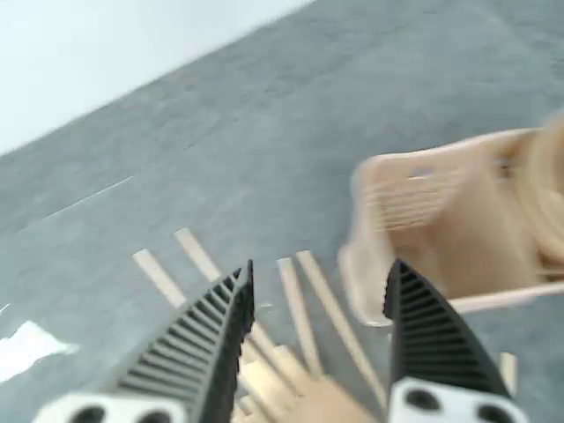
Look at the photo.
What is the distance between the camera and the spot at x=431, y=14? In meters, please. approximately 0.428 meters
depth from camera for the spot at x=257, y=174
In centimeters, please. approximately 37.4 centimeters
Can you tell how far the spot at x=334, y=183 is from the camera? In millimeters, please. approximately 364 millimeters
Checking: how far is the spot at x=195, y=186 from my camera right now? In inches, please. approximately 14.8 inches
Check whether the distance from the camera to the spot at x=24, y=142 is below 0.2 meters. nope
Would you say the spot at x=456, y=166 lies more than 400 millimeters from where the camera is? nope
